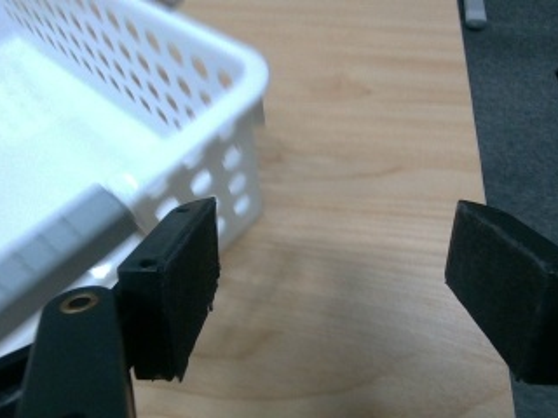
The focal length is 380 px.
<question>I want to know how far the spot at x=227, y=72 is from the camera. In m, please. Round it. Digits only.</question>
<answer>0.14</answer>
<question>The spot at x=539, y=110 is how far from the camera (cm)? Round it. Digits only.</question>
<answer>108</answer>
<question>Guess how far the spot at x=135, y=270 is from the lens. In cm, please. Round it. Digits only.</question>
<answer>7</answer>
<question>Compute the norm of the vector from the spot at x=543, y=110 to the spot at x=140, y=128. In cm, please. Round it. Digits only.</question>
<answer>123</answer>
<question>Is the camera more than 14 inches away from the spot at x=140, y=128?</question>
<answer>No</answer>
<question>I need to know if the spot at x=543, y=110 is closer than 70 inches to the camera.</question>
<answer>Yes</answer>
